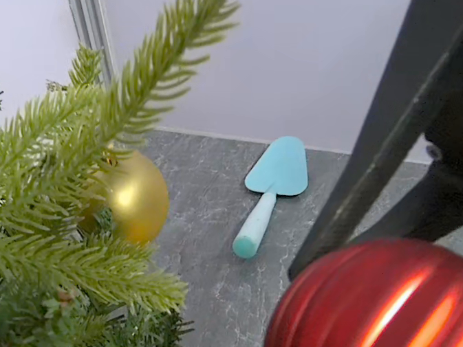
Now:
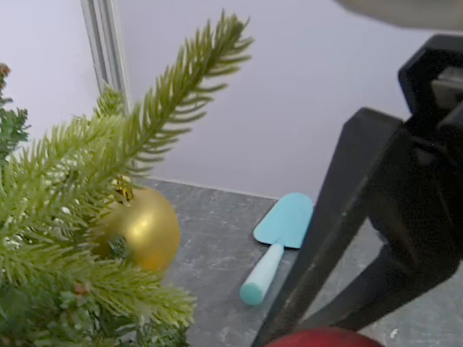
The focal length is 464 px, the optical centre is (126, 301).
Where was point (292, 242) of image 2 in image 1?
[284, 189]
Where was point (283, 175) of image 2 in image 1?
[273, 117]
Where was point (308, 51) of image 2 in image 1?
out of view
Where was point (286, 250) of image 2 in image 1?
[278, 198]
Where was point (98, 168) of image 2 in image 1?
[76, 151]
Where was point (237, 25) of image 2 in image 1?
out of view
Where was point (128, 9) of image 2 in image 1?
out of view
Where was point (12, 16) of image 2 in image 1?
out of view
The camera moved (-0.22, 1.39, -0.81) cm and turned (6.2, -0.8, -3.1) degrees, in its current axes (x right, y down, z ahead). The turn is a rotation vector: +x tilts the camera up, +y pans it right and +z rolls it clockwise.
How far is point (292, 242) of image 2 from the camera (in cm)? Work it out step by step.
Match in image 1: (284, 189)
Lens distortion: small, but non-square pixels can throw off triangulation
Depth ≈ 56.8 cm
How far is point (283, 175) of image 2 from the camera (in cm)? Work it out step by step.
Match in image 1: (273, 117)
Lens distortion: small, but non-square pixels can throw off triangulation
Depth ≈ 67.4 cm
